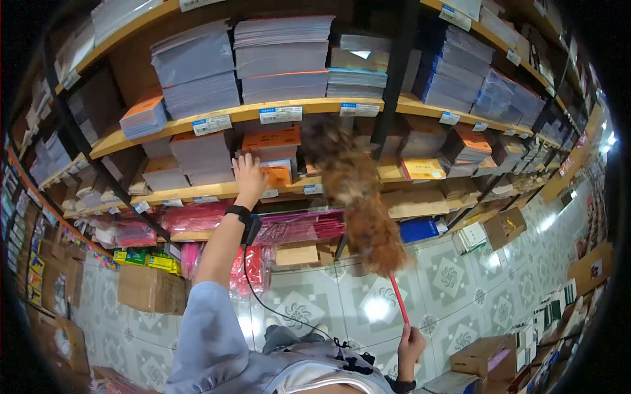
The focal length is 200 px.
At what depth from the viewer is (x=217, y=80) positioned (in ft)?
1.088

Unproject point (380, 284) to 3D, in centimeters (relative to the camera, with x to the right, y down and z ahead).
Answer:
(50.1, 64.1, 129.7)

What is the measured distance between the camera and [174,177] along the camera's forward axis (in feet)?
1.853

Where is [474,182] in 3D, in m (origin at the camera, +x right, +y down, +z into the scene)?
(0.963, -0.077, 0.901)

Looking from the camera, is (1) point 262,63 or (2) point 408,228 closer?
(1) point 262,63

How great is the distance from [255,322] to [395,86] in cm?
142.5

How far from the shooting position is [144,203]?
1.858 feet

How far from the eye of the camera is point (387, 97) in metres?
0.402

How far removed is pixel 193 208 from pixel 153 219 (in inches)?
10.23

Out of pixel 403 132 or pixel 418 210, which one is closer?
pixel 403 132

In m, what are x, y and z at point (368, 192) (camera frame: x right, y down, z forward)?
(0.126, -0.007, 0.428)

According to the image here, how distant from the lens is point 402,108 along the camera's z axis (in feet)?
1.373

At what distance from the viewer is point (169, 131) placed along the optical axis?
36.8 centimetres

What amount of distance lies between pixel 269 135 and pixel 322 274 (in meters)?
1.097

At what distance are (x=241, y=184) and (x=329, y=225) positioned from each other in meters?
0.514

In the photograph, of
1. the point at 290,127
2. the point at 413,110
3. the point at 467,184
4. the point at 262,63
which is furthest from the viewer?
the point at 467,184

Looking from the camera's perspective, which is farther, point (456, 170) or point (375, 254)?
point (456, 170)

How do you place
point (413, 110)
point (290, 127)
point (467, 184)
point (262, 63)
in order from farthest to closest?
point (467, 184), point (290, 127), point (413, 110), point (262, 63)

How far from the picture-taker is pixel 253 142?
536 mm

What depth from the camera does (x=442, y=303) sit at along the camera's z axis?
1.158 m

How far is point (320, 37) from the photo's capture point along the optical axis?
0.942 feet

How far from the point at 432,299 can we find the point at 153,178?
5.974ft

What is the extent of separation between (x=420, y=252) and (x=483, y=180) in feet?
2.402
